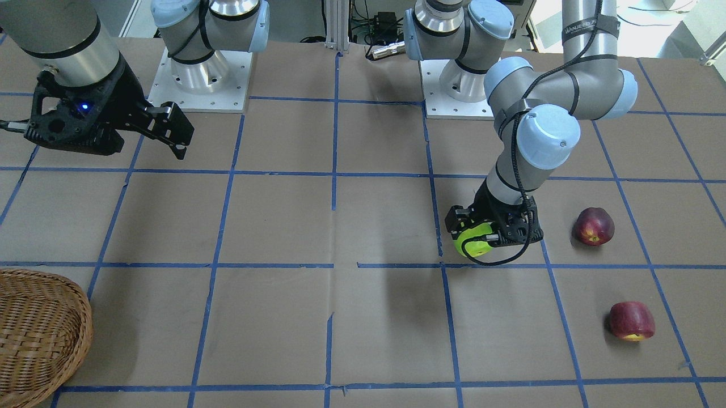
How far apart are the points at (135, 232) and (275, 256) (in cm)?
31.7
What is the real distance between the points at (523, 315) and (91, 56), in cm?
82.8
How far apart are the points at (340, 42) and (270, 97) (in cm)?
27.6
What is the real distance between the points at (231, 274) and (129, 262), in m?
0.216
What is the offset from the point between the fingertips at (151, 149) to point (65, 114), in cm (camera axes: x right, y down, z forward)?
0.8, -1.1, -17.6
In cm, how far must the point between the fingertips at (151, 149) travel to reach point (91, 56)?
20.4
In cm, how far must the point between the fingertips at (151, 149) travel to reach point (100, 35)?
21.0
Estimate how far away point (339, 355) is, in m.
0.764
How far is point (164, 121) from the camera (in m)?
0.486
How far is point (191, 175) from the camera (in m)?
0.949
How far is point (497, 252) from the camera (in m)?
0.890
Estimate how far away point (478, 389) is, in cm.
74.4
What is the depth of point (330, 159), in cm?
99.1
